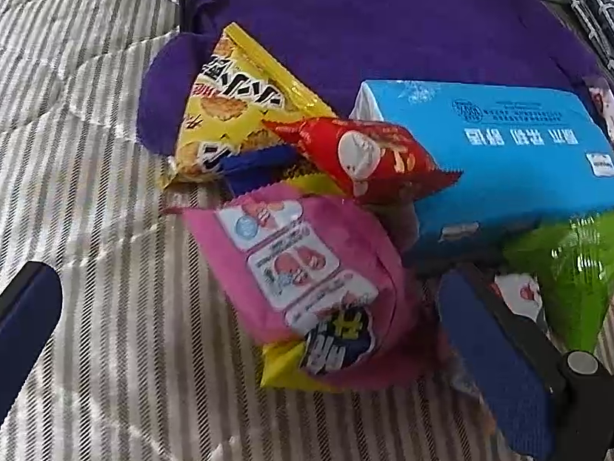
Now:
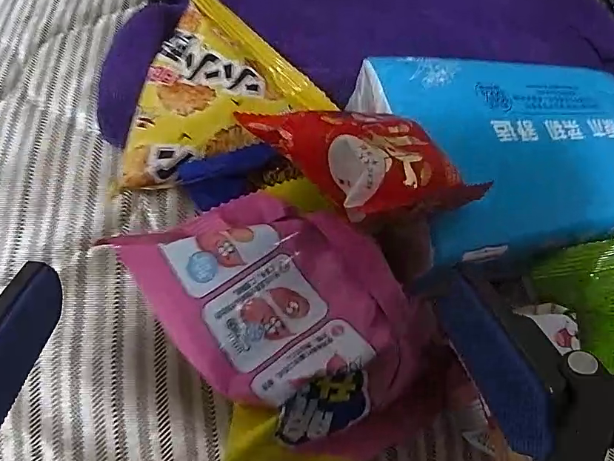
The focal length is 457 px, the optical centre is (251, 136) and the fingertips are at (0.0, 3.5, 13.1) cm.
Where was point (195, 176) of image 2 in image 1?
[233, 167]
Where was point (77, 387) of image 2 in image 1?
[123, 349]
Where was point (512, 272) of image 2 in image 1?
[488, 251]
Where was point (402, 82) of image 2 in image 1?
[392, 100]
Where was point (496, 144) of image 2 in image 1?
[468, 147]
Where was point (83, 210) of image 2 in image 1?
[125, 204]
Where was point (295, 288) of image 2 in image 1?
[315, 247]
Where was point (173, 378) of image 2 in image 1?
[207, 336]
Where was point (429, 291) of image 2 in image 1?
[420, 266]
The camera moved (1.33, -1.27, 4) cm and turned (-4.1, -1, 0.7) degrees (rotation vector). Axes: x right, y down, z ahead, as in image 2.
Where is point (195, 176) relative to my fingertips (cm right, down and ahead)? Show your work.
Same point in image 1: (233, 167)
Lens distortion: small
Corrected for the turn = (233, 167) rotated by (4.1, 1, -0.7) degrees = (241, 134)
Disparity in x = 241 − 195 = 46 px
Pixels from centre = 241 − 251 = -10 px
Depth = (focal length × move right − pixels from centre × move ahead) ÷ disparity = (457 × 1.33 − (-10) × 4) ÷ 46 = (607.81 − (-40)) ÷ 46 = 647.81 ÷ 46 = 14.1 cm
Right of the camera = (x − centre x) × depth ÷ focal length = (195 − 251) × 14.1 ÷ 457 = -1.7 cm
Down from the camera = (y − centre y) × depth ÷ focal length = (176 − 136) × 14.1 ÷ 457 = 1.2 cm
Offset = (right, down, depth) − fingertips = (-1.7, 1.2, 14.1) − (0.0, 3.5, 13.1) = (-1.7, -2.3, 1.0) cm
Between the fingers? no
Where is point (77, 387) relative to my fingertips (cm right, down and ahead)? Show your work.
Same point in image 1: (123, 349)
Lens distortion: too large to triangulate
Estimated depth ≈ 13.9 cm
Right of the camera ≈ -6.3 cm
Down from the camera ≈ 9.1 cm
Offset = (right, down, depth) − fingertips = (-6.3, 9.1, 13.9) − (0.0, 3.5, 13.1) = (-6.3, 5.6, 0.8) cm
Between the fingers? no
